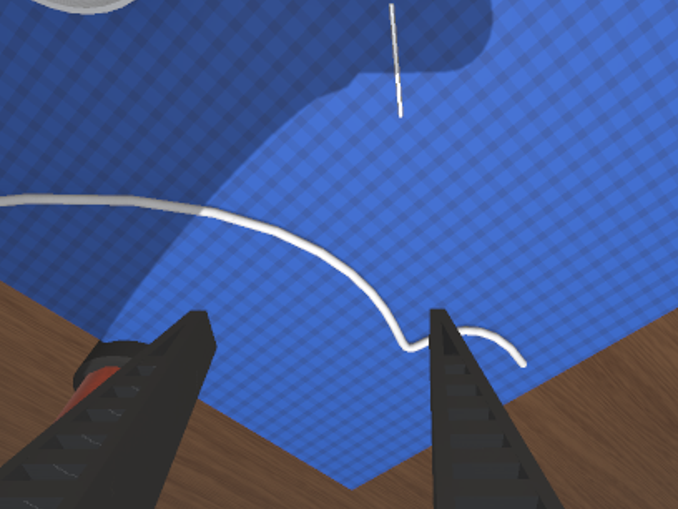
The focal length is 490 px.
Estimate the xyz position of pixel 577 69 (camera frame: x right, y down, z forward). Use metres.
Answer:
(0.142, -0.111, 0.269)

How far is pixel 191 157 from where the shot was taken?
1.110 feet

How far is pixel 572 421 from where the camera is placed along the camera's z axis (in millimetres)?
1669

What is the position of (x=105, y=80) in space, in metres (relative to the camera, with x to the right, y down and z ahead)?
(-0.138, -0.106, 0.316)

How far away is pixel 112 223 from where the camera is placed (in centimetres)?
37.8

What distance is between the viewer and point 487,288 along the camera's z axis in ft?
1.216

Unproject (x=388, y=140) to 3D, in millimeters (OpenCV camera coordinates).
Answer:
(33, -74, 312)

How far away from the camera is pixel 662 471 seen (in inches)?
69.97

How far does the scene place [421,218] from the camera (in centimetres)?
34.3

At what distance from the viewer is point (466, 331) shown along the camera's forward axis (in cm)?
39.0

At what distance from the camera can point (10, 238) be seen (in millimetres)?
396

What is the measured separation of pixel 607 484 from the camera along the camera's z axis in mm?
1854
